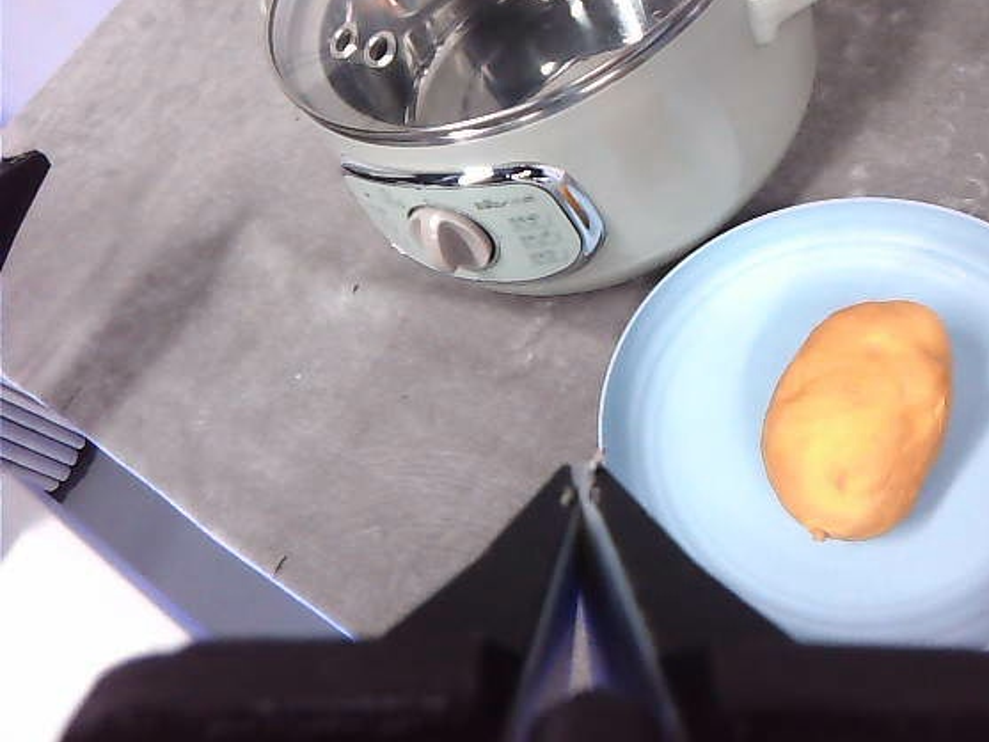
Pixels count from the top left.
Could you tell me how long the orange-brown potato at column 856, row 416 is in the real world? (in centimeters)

Approx. 9.4 centimeters.

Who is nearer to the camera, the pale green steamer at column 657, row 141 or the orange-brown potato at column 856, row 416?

The orange-brown potato.

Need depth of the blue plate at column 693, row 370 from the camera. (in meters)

Approx. 0.373 meters.

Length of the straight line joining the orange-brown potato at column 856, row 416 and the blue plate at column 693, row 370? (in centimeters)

Approx. 10.3 centimeters.

